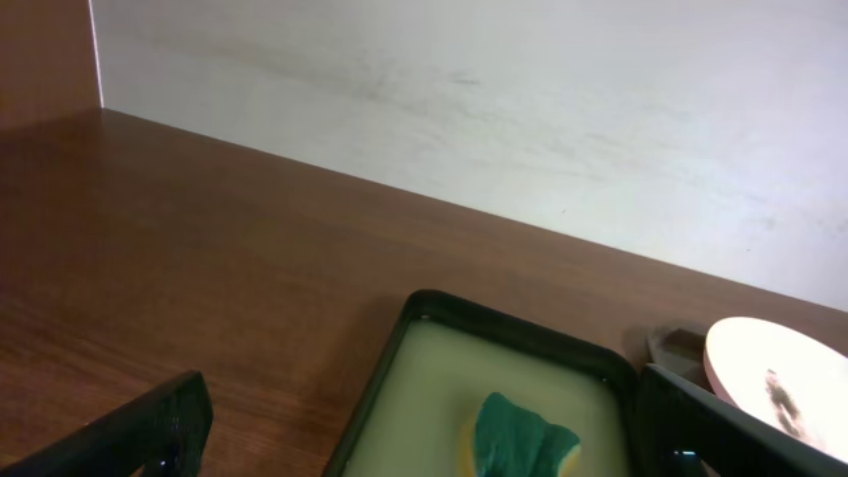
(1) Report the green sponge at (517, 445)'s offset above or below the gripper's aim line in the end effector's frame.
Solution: 15.2 centimeters down
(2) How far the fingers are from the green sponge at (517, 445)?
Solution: 19.4 centimeters
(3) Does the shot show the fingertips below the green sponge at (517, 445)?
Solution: no
